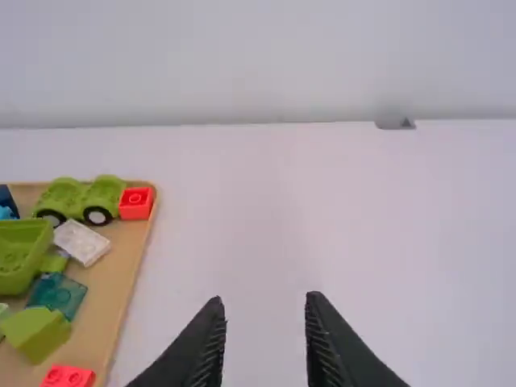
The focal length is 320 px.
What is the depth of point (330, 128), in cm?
53.1
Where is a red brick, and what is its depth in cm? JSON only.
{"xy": [135, 202], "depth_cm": 35.4}
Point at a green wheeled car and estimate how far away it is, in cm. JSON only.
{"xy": [79, 197], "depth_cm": 35.4}
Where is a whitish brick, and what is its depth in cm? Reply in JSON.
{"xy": [81, 240], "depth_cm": 32.1}
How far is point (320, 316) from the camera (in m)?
0.08
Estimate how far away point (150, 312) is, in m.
0.28
